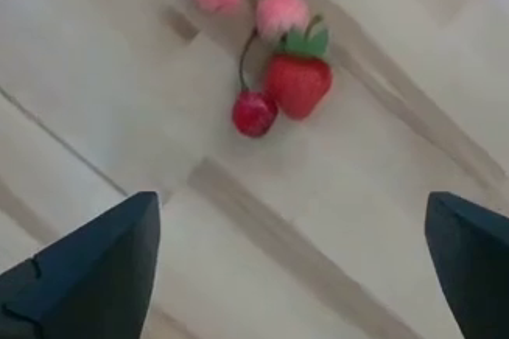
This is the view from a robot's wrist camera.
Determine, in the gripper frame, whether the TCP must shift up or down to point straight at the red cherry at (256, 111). Down.
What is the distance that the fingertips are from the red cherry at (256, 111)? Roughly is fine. Approximately 0.14 m.
